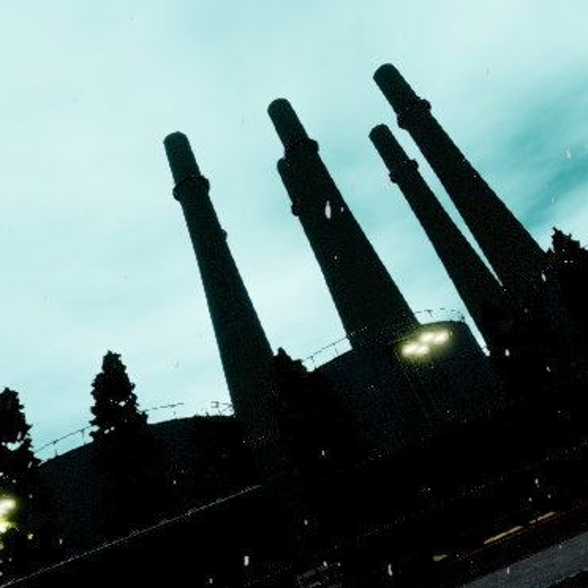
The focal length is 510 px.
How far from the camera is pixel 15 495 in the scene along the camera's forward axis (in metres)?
27.4

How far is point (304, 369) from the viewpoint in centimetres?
3494

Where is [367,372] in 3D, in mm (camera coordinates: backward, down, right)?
(-37397, 5532, 5244)

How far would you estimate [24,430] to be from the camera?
97.8ft

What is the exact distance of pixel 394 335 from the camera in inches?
1507

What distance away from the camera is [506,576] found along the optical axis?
14644 millimetres

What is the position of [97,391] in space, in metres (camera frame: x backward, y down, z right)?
(-31.68, 5.93, -12.22)

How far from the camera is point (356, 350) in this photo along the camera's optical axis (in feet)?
125

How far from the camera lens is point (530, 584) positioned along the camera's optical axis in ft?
40.7

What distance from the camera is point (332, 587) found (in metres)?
28.6

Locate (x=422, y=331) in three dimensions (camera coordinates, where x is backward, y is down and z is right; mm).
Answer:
(-38879, 2690, 9650)

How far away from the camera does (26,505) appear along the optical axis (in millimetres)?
28004
